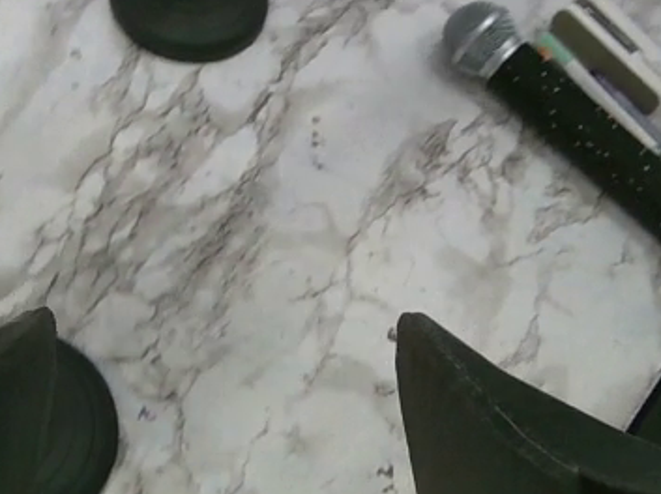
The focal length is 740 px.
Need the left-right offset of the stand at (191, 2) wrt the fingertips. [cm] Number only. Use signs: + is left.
3.9
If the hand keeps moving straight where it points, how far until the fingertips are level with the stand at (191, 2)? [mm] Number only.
362
